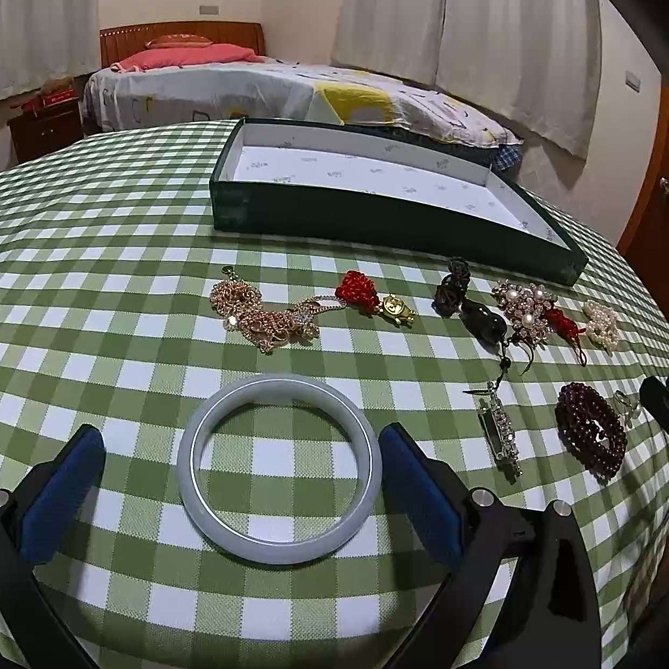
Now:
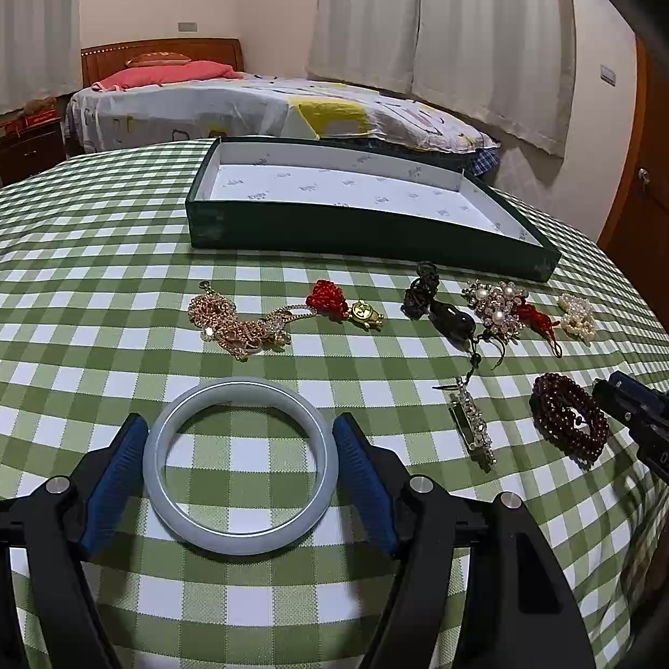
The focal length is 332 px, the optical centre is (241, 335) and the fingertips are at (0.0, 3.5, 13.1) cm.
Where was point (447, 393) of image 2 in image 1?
[477, 398]
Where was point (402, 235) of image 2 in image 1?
[431, 228]
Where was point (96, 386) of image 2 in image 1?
[109, 375]
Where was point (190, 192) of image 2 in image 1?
[213, 172]
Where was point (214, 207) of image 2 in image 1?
[239, 188]
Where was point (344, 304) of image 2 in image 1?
[376, 297]
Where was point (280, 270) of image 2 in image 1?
[307, 258]
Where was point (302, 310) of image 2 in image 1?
[331, 302]
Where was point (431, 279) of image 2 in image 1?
[463, 276]
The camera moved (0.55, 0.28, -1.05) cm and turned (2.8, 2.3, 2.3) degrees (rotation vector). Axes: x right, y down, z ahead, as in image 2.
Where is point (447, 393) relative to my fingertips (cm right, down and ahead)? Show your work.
Match in image 1: (477, 398)
Lens distortion: too large to triangulate
Depth by eye ≈ 13.7 cm
Right of the camera ≈ 10.0 cm
Down from the camera ≈ 2.8 cm
Offset = (right, down, depth) - fingertips = (10.0, 2.8, 13.7) - (0.0, 3.5, 13.1) = (10.0, -0.7, 0.6) cm
Between the fingers? no
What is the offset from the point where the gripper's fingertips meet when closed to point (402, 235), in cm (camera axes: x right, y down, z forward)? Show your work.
Match in image 1: (431, 228)
Lens distortion: too large to triangulate
Depth by eye ≈ 20.1 cm
Right of the camera ≈ 11.1 cm
Down from the camera ≈ -6.9 cm
Offset = (right, down, depth) - fingertips = (11.1, -6.9, 20.1) - (0.0, 3.5, 13.1) = (11.1, -10.4, 7.0) cm
Between the fingers? no
